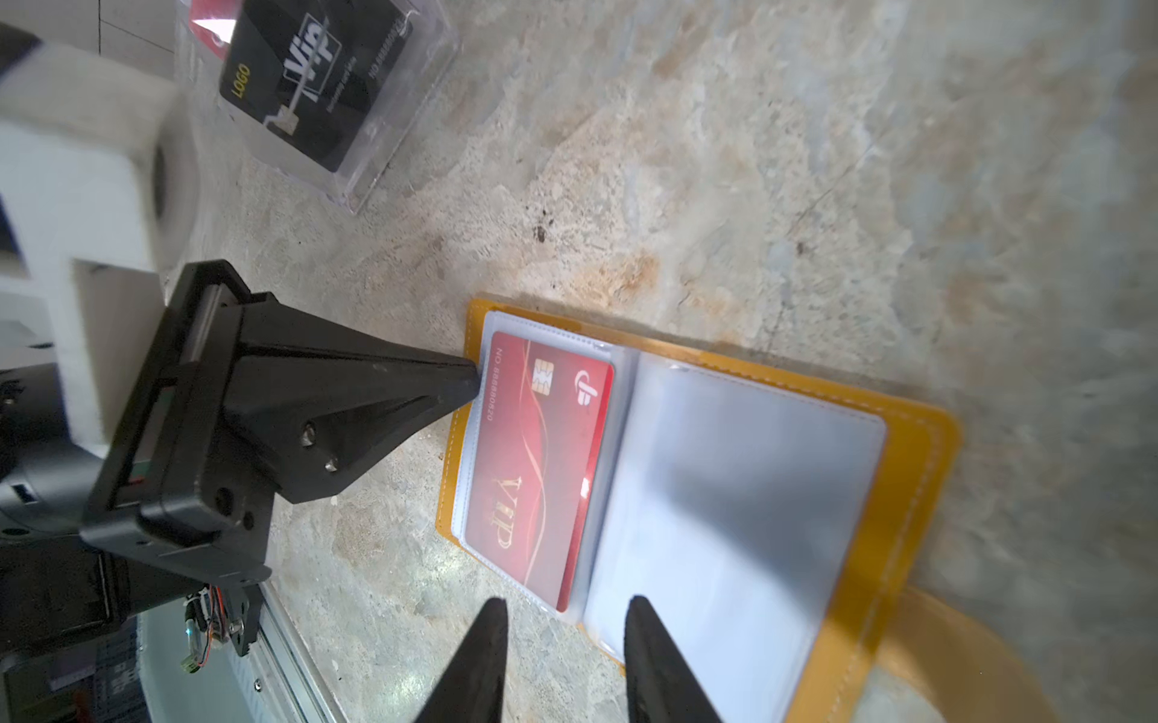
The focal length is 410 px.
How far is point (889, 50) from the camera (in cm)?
9.4
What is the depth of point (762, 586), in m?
0.111
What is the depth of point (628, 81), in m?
0.131
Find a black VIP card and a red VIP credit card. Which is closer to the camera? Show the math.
Black VIP card: pixel (332, 43), depth ≈ 18.1 cm
Red VIP credit card: pixel (544, 393), depth ≈ 14.6 cm
Compare the depths: 14.6 < 18.1
Closer: red VIP credit card
